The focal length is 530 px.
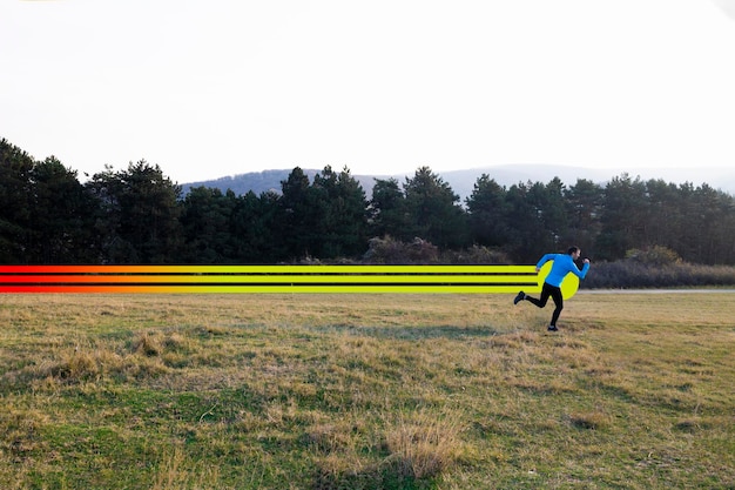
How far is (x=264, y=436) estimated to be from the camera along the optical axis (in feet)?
18.5

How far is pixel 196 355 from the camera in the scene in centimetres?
828

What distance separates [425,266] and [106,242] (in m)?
21.7

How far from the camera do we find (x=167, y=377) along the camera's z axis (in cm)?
734

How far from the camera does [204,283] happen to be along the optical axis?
79.0 ft

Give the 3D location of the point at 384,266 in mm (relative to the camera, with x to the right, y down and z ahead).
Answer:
(914, 1134, 28250)

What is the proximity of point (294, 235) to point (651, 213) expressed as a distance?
2882cm

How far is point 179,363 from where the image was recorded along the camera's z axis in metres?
8.03

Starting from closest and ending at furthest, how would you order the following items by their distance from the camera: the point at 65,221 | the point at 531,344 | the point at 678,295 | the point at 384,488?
the point at 384,488
the point at 531,344
the point at 678,295
the point at 65,221

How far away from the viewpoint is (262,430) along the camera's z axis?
579 cm

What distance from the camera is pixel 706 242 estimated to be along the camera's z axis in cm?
4216

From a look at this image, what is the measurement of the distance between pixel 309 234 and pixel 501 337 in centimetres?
3044

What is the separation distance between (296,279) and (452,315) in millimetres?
12260

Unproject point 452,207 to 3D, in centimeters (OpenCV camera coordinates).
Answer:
(679, -300, 4200)

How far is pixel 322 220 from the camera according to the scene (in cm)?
3928

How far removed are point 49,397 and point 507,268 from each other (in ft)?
75.6

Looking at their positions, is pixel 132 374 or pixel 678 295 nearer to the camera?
pixel 132 374

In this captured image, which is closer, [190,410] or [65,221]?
[190,410]

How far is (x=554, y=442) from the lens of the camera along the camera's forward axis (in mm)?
5648

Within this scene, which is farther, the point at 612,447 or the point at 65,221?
the point at 65,221

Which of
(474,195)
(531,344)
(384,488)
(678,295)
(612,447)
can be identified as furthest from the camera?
(474,195)

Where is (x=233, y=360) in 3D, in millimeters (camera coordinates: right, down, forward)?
(-2111, 1807, 8266)

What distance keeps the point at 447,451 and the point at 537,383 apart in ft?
10.4
